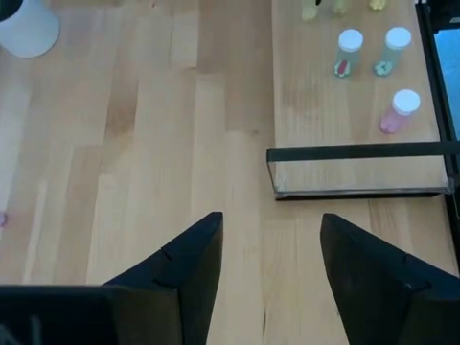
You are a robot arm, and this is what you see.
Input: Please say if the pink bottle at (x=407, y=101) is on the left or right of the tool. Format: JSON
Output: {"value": "right"}
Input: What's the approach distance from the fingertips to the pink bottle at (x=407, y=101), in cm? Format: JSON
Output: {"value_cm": 23.2}
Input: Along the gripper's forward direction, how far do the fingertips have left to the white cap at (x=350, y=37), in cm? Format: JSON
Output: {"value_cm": 28.5}
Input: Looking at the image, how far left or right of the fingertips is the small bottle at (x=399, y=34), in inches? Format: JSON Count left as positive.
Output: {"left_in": -6.3}
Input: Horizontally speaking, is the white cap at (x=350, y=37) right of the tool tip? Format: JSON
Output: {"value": true}
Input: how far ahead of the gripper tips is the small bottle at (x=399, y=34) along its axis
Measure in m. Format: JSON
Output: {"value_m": 0.279}
